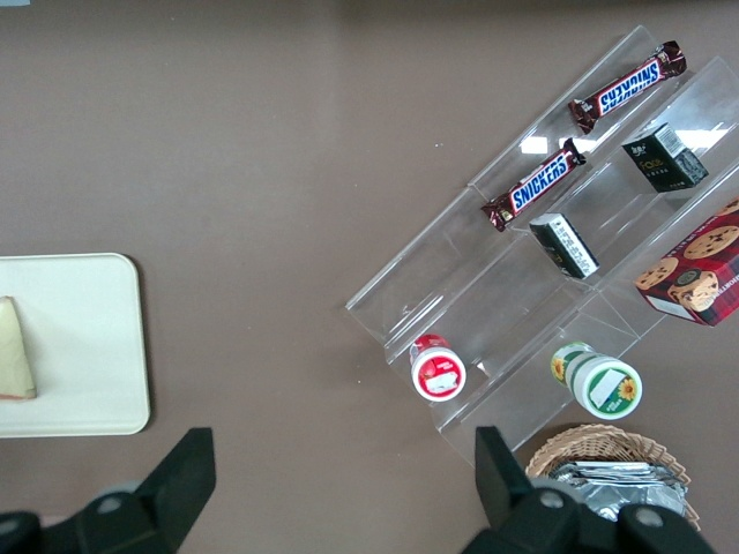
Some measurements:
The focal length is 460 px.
Q: Figure out whether the spot at pixel <140, 443> or the spot at pixel <613, 376> is nearer the camera.
A: the spot at pixel <613, 376>
Q: How far apart are the spot at pixel <611, 134> and the spot at pixel <613, 376> in real space, point to point in cm?
A: ~34.2 cm
Q: What's the spatial distance between the spot at pixel <161, 179> and the spot at pixel <520, 429> in cm?
A: ~55.9 cm
Q: How far do you reckon the spot at pixel <333, 144> is from the spot at pixel <372, 248> in cm?
A: ~14.7 cm
Q: what is distance of the spot at pixel <372, 248> to the camera
In cm, please.
A: ~61.7 cm
Q: What's the z-distance of the spot at pixel <611, 134> from the camera in cm?
A: ~57.8 cm
Q: What distance separates the spot at pixel <161, 179> from the camera in cm?
A: ~61.2 cm
Q: In this picture, how far from the camera is the spot at pixel <520, 429> in cm?
A: ~55.2 cm
